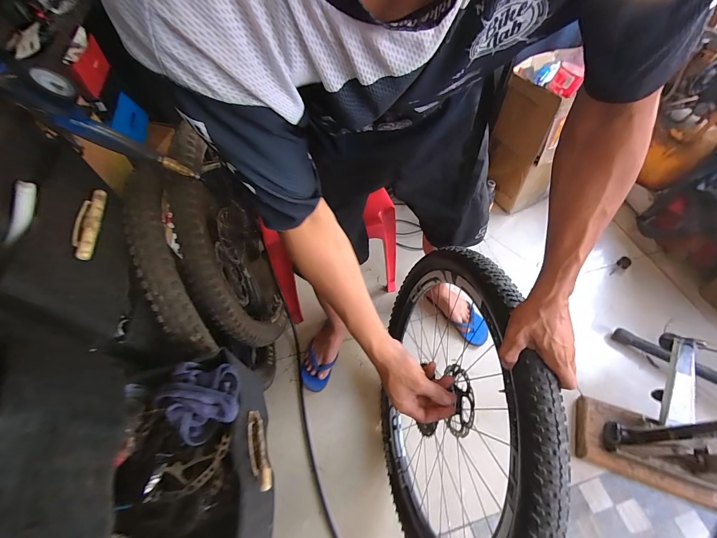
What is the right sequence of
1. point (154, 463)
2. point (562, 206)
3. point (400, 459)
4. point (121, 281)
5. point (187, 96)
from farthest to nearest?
point (400, 459), point (121, 281), point (154, 463), point (562, 206), point (187, 96)

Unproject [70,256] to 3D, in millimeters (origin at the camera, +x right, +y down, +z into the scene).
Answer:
(-421, -19, 464)

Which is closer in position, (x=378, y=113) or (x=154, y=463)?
(x=378, y=113)

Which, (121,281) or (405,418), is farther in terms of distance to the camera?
(405,418)

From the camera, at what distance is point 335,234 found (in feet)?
1.478

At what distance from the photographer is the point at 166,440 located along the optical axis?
51.2 centimetres

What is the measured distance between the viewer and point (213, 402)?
477 millimetres

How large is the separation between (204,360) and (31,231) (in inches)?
11.56

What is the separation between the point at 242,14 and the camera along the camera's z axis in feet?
0.666

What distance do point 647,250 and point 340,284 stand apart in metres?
1.469

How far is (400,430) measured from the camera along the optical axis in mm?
911

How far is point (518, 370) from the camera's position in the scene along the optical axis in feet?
1.442

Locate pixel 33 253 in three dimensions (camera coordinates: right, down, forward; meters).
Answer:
(-0.424, -0.021, 0.414)

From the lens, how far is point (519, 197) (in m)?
1.327

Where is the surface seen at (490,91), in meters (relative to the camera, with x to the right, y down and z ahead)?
(0.225, -0.303, 0.540)

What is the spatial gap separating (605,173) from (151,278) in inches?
27.50

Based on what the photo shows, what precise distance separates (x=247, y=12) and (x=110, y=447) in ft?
1.769

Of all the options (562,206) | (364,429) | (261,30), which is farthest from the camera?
(364,429)

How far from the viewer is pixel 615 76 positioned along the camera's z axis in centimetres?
29.0

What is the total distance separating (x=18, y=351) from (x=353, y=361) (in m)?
0.842

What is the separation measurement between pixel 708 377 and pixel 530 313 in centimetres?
110.1

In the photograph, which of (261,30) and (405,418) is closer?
(261,30)

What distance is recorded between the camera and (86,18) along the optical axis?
79.8 centimetres
